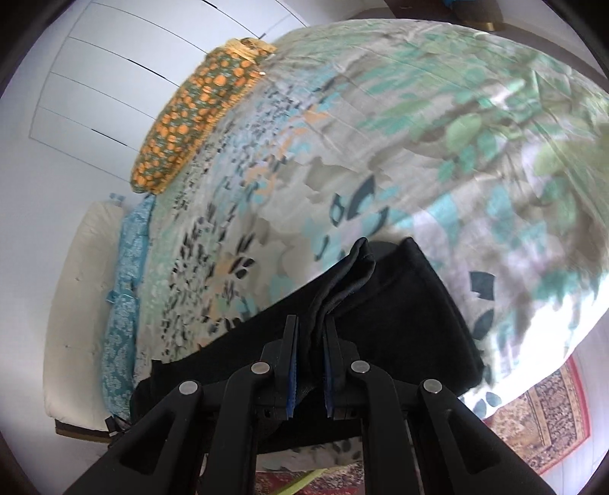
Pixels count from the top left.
The bed @ (x=418, y=133) from the pants @ (x=400, y=304), distance? ~19.2 cm
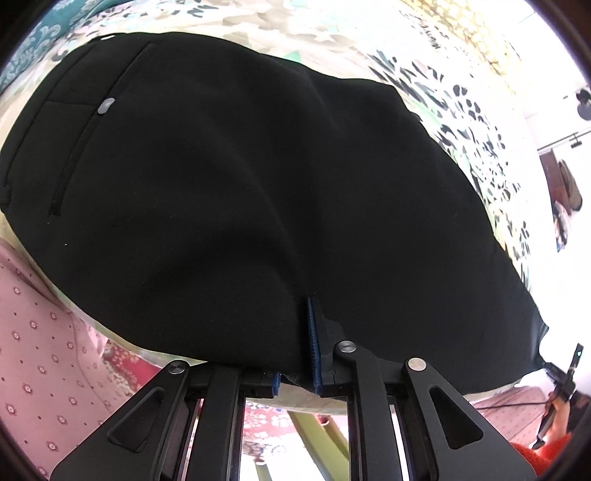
The black pants @ (x=258, y=192) from the bed @ (x=462, y=96), distance? ~51.7 cm
